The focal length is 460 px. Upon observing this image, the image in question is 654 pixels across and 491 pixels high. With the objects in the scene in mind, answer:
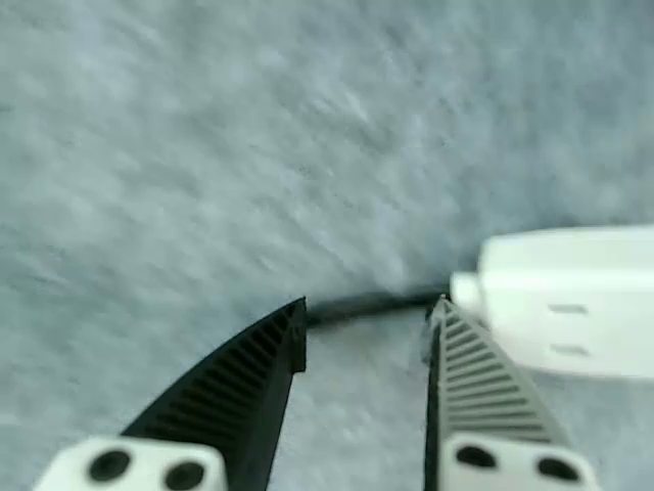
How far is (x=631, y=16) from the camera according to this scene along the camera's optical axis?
0.09 m

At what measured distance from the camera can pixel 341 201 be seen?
102 mm

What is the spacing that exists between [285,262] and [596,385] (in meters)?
0.10

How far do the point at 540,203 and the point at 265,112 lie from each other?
0.06 m

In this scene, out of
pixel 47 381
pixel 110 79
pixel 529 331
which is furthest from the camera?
pixel 47 381

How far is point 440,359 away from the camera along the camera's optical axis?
0.10 metres

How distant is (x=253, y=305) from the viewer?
117mm

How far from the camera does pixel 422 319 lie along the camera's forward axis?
12.2cm

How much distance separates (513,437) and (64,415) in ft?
0.41

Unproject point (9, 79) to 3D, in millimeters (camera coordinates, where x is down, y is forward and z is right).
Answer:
(-31, 86, -59)

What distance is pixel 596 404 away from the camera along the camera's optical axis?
14.0 cm

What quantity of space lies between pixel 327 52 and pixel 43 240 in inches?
2.99

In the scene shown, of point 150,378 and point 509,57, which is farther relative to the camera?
point 150,378

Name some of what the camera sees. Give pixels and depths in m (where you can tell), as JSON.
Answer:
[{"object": "white outlet socket", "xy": [567, 302]}, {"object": "black lead", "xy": [358, 305], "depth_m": 0.118}]

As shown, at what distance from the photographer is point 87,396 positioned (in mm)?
132

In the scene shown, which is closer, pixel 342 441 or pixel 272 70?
pixel 272 70

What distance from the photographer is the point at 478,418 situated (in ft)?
0.28

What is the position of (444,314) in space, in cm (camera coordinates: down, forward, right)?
(1.7, 11.4, 2.9)
